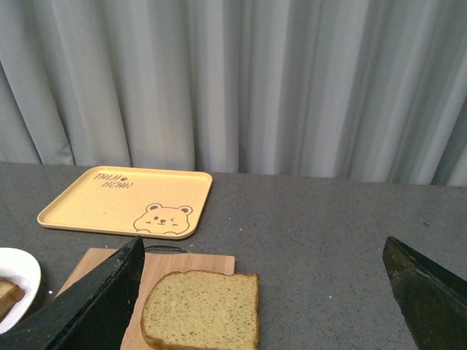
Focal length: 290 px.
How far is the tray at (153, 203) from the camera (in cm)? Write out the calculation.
Real size ≈ 31.0 cm
Edges: (57, 197), (203, 206)
Size in the image = √((203 - 57)² + (206 - 197)²) = 146 px
Depth = focal length × real size / size in the image = 290 × 31.0 / 146 = 61.6 cm
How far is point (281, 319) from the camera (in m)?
0.38
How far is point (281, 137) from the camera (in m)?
0.68
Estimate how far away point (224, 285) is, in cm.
39.5
